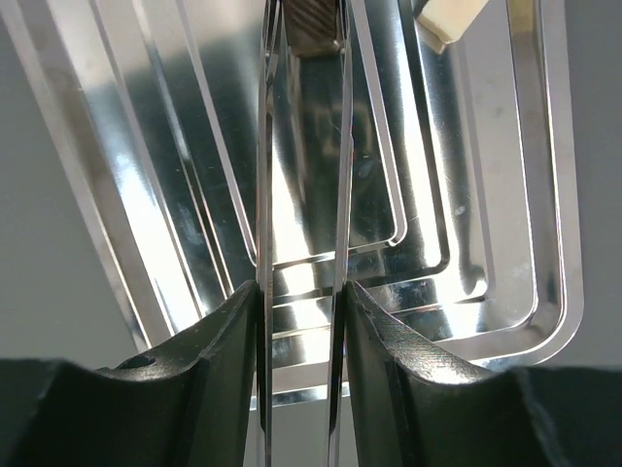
**Question:** Taking max over x of the image's centre point and the shiny tray near (504, 243), which would be picked, the centre or the object?
**Answer:** the object

**Question:** Which way, right or left, should the robot turn its wrist to bring the shiny tray near (504, 243) to the middle of the picture?
**Answer:** right

**Question:** If the pale block near (449, 17) were pushed sideways toward the image's nearest edge, would it go right or left?
**Answer:** right

**Question:** Quick one, camera's view: which side of the pale block near (449, 17) is closer to the gripper, left or right?
**Answer:** left

